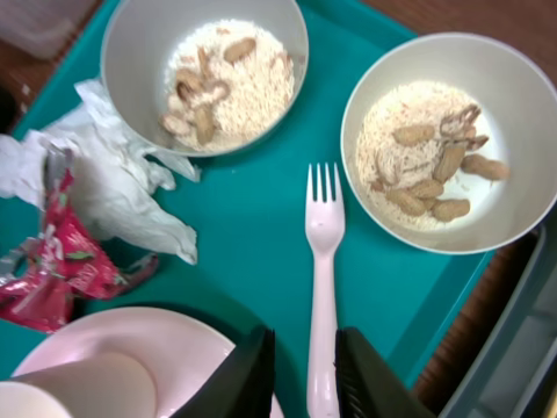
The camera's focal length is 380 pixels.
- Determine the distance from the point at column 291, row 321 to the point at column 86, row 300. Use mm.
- 135mm
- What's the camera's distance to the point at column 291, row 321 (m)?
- 0.240m
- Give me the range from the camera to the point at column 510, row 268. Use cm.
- 22.7cm
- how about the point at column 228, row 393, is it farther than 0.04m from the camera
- Yes
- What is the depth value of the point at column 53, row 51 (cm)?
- 28.0cm
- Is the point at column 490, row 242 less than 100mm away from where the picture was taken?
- No
